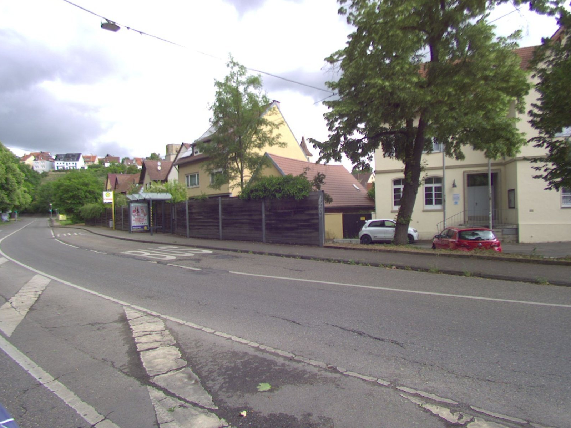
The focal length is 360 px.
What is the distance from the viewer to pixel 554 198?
66.1ft

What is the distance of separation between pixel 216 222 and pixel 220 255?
5.09 meters

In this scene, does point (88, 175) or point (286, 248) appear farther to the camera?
point (88, 175)

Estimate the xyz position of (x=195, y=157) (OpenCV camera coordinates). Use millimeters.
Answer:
(-9424, -5744, 36378)

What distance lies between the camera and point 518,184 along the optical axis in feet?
67.6

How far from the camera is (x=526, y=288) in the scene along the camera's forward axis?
7092 mm

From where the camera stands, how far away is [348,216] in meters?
26.4

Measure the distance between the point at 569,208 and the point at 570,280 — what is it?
16053 millimetres

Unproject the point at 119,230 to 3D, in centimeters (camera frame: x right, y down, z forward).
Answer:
(-1446, 141, 3000)

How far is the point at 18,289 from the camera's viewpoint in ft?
23.6

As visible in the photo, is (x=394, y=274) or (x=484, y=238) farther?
(x=484, y=238)

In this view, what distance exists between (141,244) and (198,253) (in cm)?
611

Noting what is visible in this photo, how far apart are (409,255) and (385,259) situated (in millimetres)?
1080

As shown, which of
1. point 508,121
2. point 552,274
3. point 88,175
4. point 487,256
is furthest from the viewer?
point 88,175

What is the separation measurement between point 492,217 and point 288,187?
13.4 meters

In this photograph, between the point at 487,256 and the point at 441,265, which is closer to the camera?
the point at 441,265

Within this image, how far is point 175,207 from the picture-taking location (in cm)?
2217

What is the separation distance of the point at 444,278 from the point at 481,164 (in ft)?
59.3

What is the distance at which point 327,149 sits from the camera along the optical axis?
15325 millimetres

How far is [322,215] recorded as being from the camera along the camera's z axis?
13.3 meters

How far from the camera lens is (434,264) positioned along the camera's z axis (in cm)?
918

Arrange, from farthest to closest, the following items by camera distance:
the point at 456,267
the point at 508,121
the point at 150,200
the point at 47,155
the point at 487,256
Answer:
the point at 47,155
the point at 150,200
the point at 508,121
the point at 487,256
the point at 456,267

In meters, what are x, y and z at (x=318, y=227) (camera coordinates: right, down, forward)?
(1.23, 0.50, 13.47)
